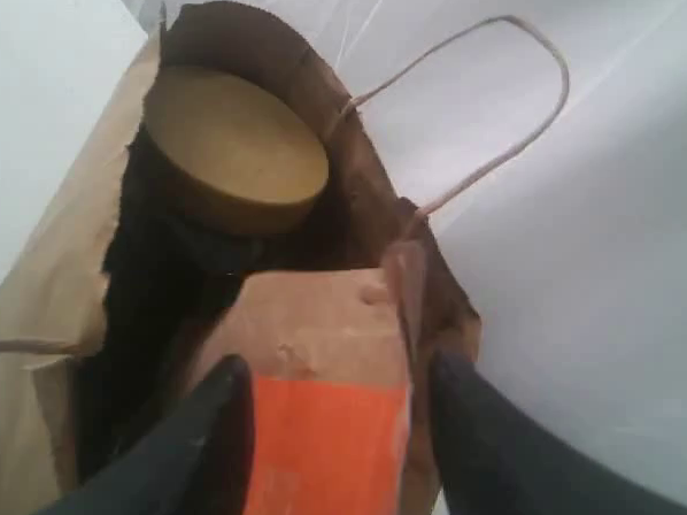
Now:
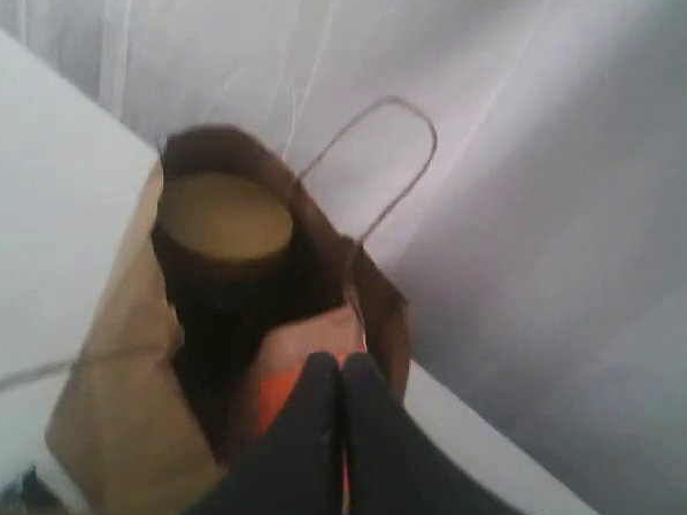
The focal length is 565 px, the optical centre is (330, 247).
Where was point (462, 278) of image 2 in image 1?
[485, 288]
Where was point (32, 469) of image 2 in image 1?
out of view
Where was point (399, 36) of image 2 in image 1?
out of view
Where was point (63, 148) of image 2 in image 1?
[51, 24]
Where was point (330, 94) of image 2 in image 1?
[384, 36]
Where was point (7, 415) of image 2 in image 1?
out of view
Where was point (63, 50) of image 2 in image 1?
out of view
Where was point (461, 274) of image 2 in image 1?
[485, 283]
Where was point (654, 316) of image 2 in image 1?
out of view
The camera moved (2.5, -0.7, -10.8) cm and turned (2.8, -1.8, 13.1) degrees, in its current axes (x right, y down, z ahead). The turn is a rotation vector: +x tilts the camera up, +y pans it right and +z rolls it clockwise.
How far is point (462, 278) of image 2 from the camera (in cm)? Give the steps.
Match in image 1: (485, 288)
Lens distortion: small
Corrected for the turn = (485, 288) rotated by (-2.8, 1.8, -13.1) degrees = (513, 277)
Shift in x = 513 - 462 = 51 px
Pixels from centre = 513 - 330 = 183 px
Depth = (focal length * move right - pixels from centre * move ahead) / shift = (565 * 2.5 - 183 * (-10.8)) / 51 = (1412.5 - (-1976.4)) / 51 = 3388.9 / 51 = 66.4 cm
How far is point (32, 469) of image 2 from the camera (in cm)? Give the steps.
Match in image 1: out of view, so can't triangulate
Estimated depth: about 43.2 cm
